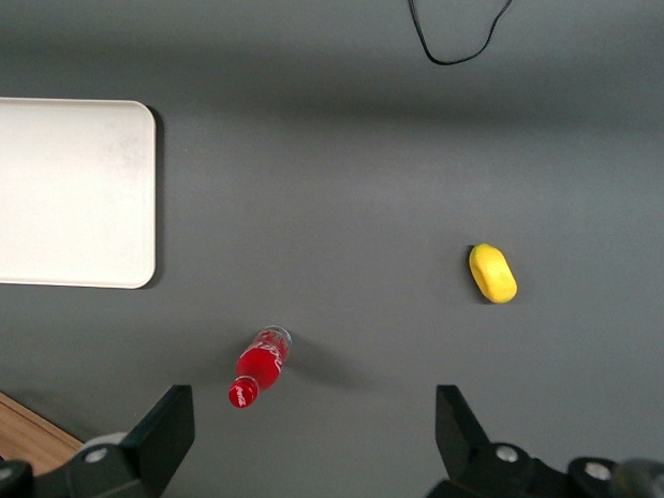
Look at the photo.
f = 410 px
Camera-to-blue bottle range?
I can't tell, because I don't see any blue bottle.

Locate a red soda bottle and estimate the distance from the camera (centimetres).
256,367, 47.4 cm

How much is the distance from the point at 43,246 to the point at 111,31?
32.8 cm

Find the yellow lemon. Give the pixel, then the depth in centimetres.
493,273, 53.8 cm

